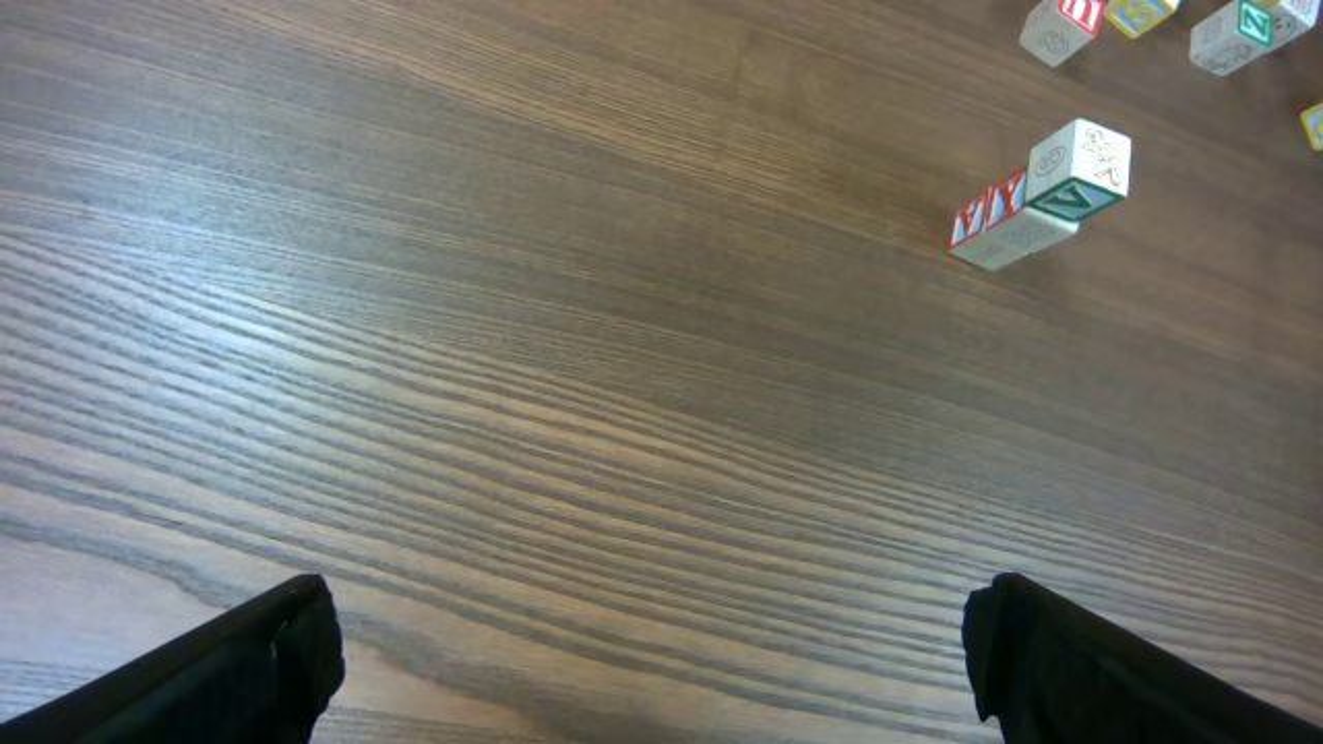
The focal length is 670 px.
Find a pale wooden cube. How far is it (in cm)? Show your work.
Pixel: (1082, 156)
Edge pixels: (1075, 220), (1082, 121)
Span in the image = sqrt((1082 - 1075)^2 + (220 - 121)^2) = 99 px
Real span: about 4.4 cm
Distance from the camera = focal length * real span / span in the image = 670 * 4.4 / 99 = 29.8 cm
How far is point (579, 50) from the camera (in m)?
0.34
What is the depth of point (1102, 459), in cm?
37.3
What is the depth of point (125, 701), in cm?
6.1
